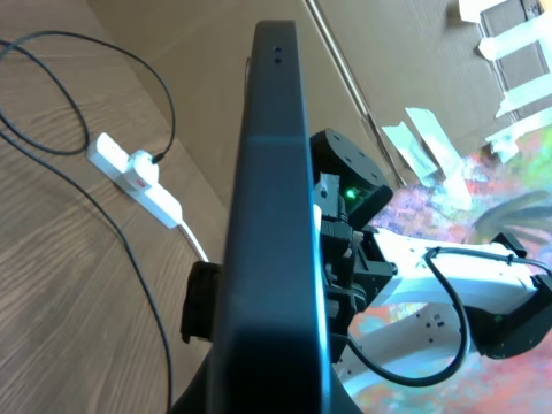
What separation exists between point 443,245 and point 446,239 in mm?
723

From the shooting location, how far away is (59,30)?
2.126 feet

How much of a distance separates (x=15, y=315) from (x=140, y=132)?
493 millimetres

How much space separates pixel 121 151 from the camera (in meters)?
0.595

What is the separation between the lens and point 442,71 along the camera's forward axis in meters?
0.878

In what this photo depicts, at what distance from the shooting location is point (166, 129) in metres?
0.882

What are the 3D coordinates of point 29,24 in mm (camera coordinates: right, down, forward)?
(-395, -292, 570)

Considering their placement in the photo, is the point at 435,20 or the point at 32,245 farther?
the point at 435,20

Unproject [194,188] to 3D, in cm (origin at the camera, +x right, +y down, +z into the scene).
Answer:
(-19.2, -4.5, 86.9)

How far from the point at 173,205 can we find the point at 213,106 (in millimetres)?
330

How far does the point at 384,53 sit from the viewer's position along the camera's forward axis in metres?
0.861

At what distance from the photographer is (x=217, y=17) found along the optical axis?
0.827 m

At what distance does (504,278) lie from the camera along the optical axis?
38.8cm

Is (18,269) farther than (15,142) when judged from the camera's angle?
No

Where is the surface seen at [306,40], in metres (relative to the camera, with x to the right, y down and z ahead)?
(0.067, -0.375, 0.848)

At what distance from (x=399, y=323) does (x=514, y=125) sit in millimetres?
689

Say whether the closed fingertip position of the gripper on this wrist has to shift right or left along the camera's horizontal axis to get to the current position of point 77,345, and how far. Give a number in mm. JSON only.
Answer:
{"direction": "left", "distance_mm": 202}

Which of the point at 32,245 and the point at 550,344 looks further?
the point at 550,344

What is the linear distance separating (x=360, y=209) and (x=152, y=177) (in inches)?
16.07

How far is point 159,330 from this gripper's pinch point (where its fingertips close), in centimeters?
46.4

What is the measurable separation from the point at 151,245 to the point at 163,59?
1.620 feet

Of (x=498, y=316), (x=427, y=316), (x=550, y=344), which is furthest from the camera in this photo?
(x=550, y=344)

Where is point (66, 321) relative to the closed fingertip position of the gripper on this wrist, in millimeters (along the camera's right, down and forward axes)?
(-214, 86, 283)

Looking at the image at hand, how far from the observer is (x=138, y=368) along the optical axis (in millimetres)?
441

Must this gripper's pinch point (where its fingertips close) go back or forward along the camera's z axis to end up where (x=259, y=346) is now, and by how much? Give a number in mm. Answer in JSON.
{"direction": "back", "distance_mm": 42}

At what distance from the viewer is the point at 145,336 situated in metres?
0.480

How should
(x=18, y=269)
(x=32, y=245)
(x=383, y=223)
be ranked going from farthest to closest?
1. (x=383, y=223)
2. (x=32, y=245)
3. (x=18, y=269)
